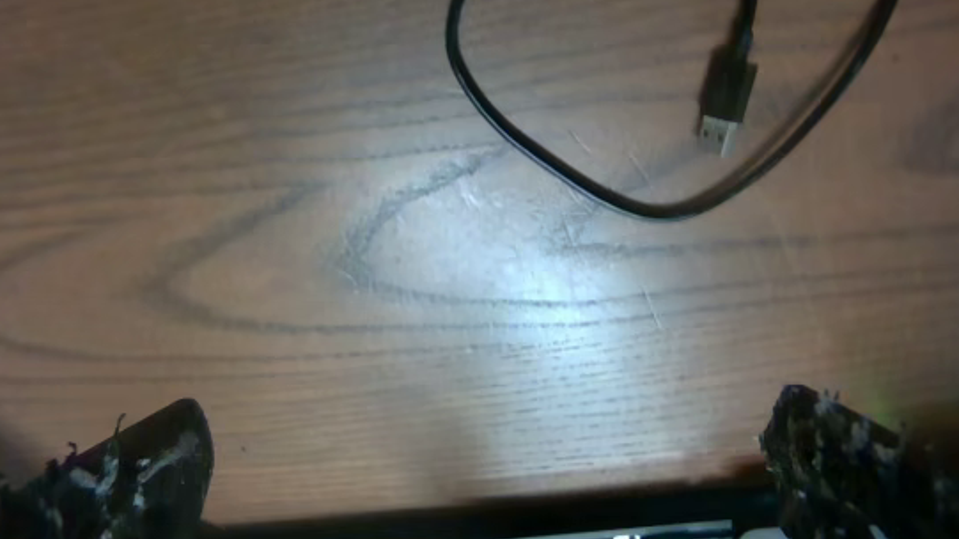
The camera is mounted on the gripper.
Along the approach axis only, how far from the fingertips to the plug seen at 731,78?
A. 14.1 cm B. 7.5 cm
A.

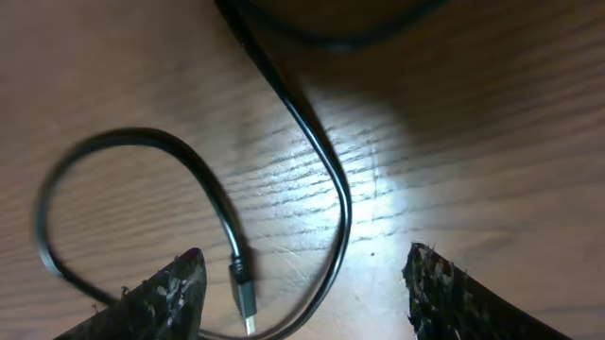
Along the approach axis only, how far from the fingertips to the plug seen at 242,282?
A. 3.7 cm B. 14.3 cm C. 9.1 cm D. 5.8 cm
A.

